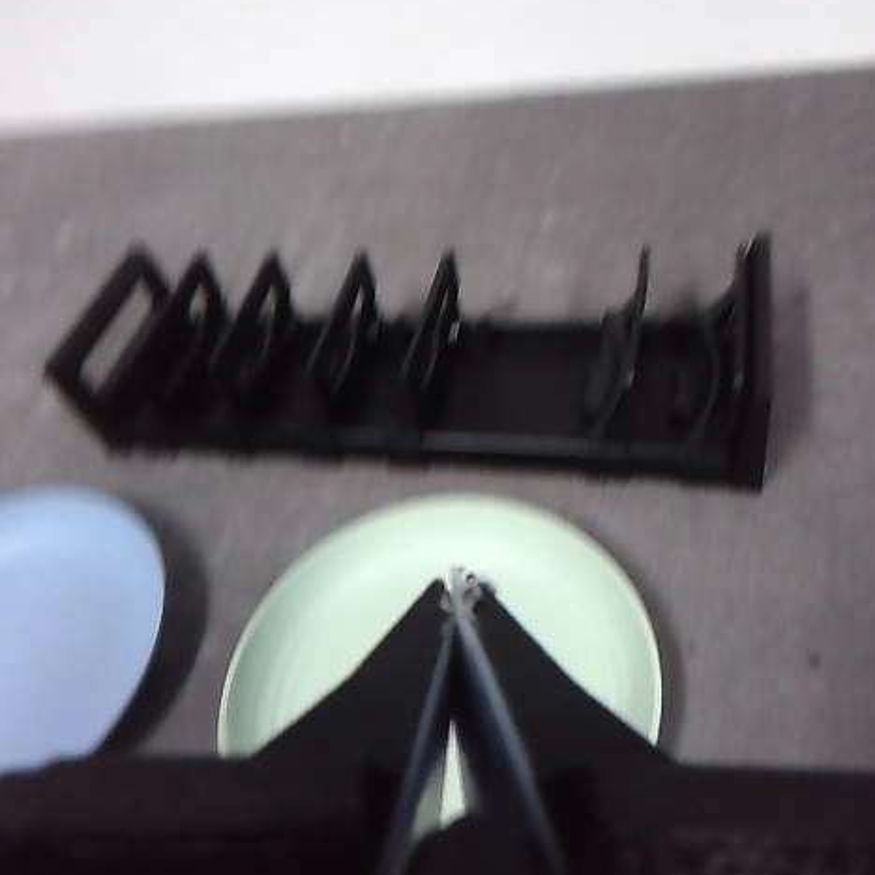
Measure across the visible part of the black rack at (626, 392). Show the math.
Actual size ~ 40.1 cm
Edge pixels: (49, 362), (769, 362)
Size in pixels = 769 - 49 = 720 px
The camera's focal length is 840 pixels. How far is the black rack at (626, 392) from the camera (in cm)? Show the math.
Distance from the camera = focal length * actual size / size in pixels = 840 * 40.1 / 720 = 46.8 cm
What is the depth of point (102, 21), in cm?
78.4
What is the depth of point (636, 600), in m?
0.391
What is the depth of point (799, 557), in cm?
41.4
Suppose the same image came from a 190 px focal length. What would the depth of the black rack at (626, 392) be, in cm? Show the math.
Distance from the camera = focal length * actual size / size in pixels = 190 * 40.1 / 720 = 10.6 cm
